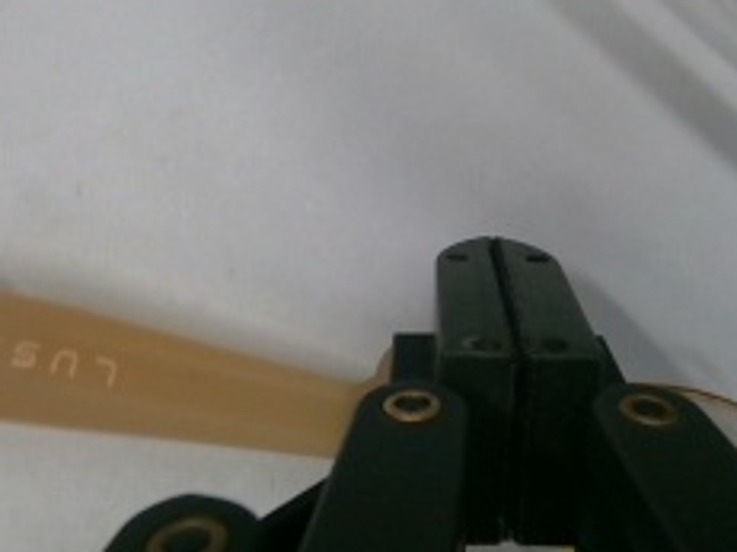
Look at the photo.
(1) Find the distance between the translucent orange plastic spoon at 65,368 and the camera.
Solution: 0.109 metres.
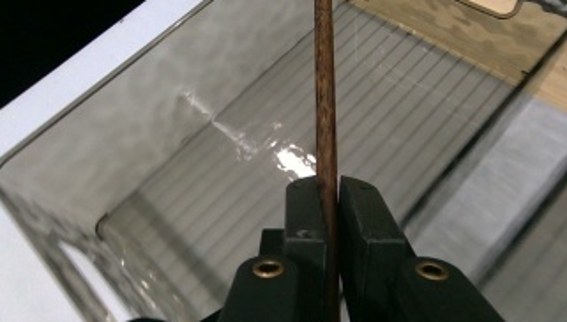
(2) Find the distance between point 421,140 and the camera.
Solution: 0.227 metres.
